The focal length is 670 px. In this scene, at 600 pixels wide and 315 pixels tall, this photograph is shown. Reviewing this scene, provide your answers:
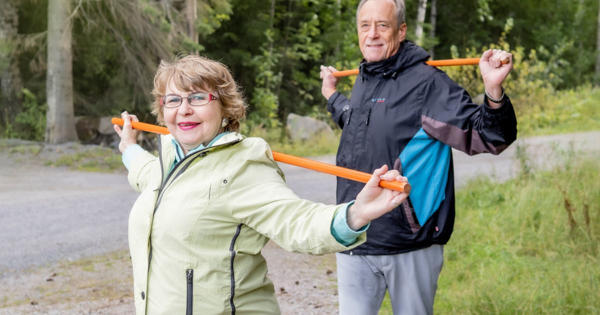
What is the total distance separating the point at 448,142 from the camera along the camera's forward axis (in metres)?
2.66

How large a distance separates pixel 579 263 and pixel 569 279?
731mm

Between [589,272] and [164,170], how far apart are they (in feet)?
10.7

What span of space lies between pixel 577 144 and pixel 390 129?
36.8 feet

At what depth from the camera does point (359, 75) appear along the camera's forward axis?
3057mm

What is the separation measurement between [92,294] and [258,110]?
37.2 feet

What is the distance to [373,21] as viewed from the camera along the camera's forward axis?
9.51 ft

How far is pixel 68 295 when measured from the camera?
504 centimetres

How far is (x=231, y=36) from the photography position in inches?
663

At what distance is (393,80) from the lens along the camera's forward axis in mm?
2852

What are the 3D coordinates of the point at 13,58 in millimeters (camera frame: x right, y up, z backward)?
(-6100, 2105, -14203)

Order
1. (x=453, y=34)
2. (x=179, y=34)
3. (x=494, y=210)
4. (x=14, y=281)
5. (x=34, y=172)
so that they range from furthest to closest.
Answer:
(x=453, y=34)
(x=179, y=34)
(x=34, y=172)
(x=494, y=210)
(x=14, y=281)

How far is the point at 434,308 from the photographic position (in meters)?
4.48

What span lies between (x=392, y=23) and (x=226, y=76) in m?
1.02

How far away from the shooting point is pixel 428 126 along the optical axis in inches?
106

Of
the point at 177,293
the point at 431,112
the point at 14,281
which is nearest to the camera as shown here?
the point at 177,293

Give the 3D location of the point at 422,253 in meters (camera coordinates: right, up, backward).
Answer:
(0.51, -0.41, -2.81)

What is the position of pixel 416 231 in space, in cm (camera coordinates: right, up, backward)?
(48, -31, -274)

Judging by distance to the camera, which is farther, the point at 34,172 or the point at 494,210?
the point at 34,172

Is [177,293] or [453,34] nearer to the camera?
[177,293]

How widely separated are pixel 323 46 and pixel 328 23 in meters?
0.78

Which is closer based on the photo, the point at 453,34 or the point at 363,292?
the point at 363,292

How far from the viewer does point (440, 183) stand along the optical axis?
8.98 feet
